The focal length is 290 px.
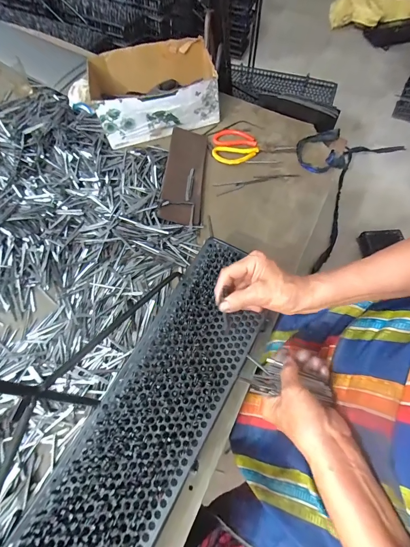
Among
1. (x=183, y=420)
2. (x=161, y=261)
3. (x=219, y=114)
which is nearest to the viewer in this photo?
(x=183, y=420)

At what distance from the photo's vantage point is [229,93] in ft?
2.521

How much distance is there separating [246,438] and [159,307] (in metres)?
0.273

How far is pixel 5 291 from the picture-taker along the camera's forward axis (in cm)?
53.1

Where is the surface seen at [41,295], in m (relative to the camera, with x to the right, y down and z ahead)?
(-0.301, 0.040, 0.534)

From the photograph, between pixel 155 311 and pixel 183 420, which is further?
pixel 155 311

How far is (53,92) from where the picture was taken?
0.788m

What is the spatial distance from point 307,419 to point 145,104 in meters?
0.659

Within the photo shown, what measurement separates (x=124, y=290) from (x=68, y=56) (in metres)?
0.861

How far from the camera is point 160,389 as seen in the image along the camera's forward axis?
0.392 meters

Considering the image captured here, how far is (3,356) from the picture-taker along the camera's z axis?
18.66 inches

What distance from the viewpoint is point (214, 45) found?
64.0 cm

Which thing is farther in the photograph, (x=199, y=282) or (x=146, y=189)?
(x=146, y=189)

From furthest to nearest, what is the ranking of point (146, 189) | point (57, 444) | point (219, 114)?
1. point (219, 114)
2. point (146, 189)
3. point (57, 444)

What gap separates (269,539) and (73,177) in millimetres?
735

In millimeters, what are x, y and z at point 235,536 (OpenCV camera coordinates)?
(42, 359, 396)

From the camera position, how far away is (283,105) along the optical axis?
2.303 ft

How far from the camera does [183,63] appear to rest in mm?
741

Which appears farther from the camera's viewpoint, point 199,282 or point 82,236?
point 82,236

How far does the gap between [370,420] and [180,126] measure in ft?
2.251

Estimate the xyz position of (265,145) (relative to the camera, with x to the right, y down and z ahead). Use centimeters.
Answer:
(13.9, -29.5, 67.1)

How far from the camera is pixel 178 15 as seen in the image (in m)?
1.233

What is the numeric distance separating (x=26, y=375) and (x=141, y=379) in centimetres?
20.6
